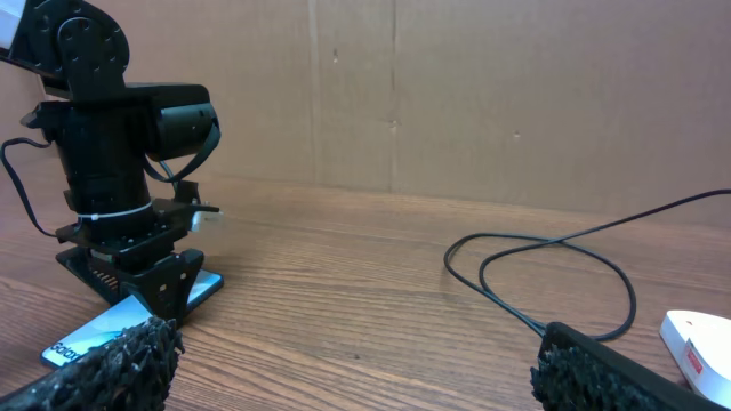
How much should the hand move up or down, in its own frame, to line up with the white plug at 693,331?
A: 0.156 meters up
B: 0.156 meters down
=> B
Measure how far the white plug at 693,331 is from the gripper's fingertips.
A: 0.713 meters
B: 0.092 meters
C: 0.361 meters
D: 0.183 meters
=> C
